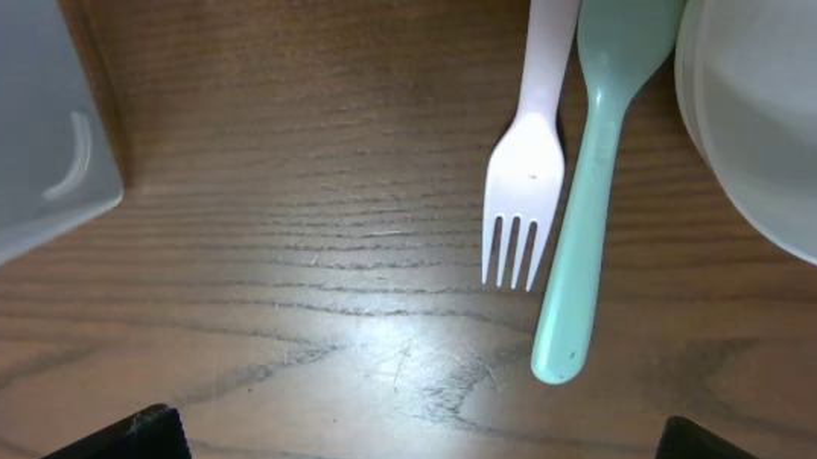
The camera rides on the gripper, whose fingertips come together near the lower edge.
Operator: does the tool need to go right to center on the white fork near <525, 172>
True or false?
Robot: true
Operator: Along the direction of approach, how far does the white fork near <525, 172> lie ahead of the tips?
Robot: I'd say 9 cm.
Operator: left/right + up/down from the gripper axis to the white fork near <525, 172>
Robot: Go 4 cm to the right and 3 cm up.
